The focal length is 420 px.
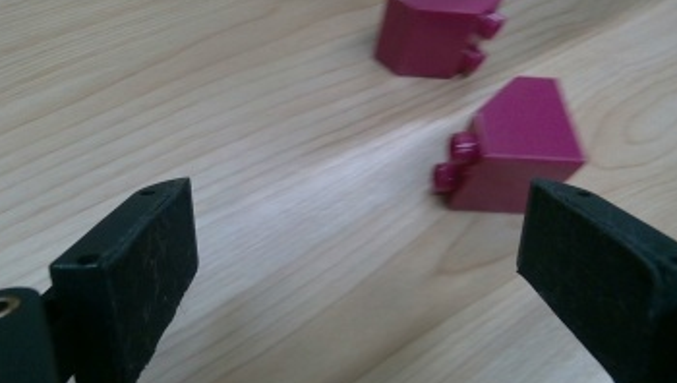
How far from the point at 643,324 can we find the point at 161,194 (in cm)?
7.9

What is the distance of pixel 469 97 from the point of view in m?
0.17

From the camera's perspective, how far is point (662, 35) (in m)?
0.20

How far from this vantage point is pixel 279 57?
0.545 feet

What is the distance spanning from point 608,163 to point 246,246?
133 millimetres

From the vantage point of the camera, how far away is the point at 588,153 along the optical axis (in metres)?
0.16

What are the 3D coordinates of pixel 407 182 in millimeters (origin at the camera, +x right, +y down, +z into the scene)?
(23, -3, 144)

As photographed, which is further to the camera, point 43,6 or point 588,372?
point 43,6

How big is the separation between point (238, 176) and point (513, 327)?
0.10 m

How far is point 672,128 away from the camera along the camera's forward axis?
0.17 m

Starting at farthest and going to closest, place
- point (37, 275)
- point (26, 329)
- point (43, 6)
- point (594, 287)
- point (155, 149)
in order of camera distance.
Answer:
point (43, 6) > point (155, 149) > point (37, 275) > point (594, 287) > point (26, 329)

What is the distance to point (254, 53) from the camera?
0.17 meters

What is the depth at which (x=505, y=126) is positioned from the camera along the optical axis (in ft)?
0.39

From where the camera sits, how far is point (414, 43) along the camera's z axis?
0.504 ft

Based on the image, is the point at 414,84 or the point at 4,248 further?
the point at 414,84

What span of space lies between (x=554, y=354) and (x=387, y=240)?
55 mm

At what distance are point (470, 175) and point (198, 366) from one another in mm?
90

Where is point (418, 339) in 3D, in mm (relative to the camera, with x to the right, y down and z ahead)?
(22, 41, 119)

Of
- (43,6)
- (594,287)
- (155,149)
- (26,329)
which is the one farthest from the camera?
(43,6)

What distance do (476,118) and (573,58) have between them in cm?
9.6

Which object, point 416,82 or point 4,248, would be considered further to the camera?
point 416,82

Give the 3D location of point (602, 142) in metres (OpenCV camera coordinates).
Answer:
(0.099, -0.019, 0.162)

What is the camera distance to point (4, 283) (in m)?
0.11
